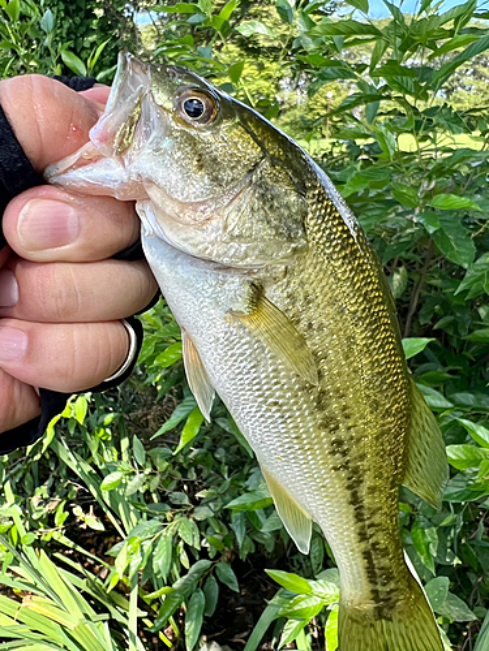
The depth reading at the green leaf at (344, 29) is 53.8 cm.
